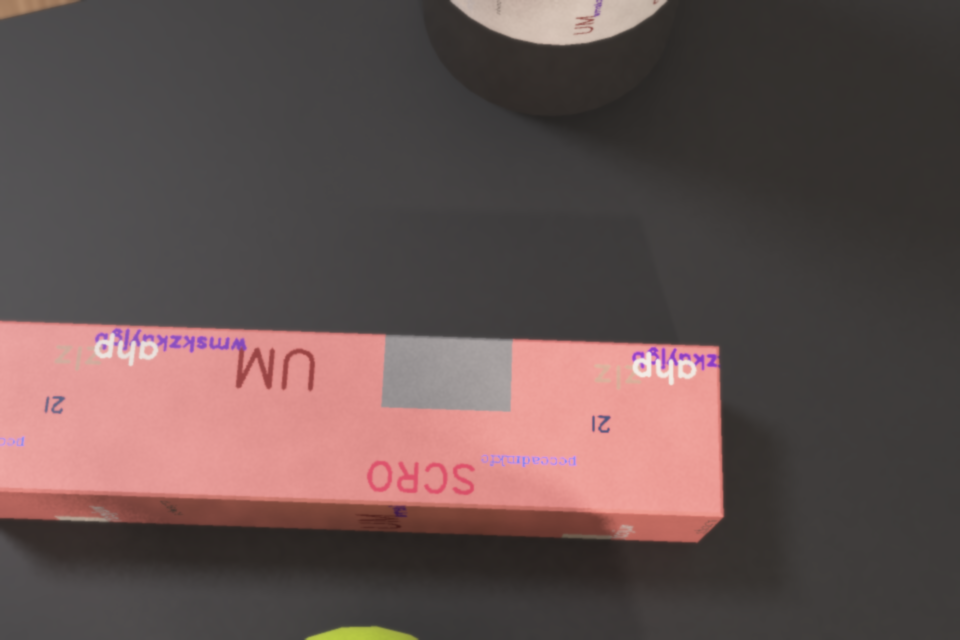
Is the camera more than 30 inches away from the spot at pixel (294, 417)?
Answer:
no
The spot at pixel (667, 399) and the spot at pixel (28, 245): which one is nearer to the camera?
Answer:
The spot at pixel (667, 399) is closest.
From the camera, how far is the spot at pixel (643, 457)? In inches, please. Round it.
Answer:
12 inches from the camera.
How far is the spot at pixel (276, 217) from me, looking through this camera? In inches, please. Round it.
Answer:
Roughly 15 inches.
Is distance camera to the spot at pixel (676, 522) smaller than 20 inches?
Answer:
yes
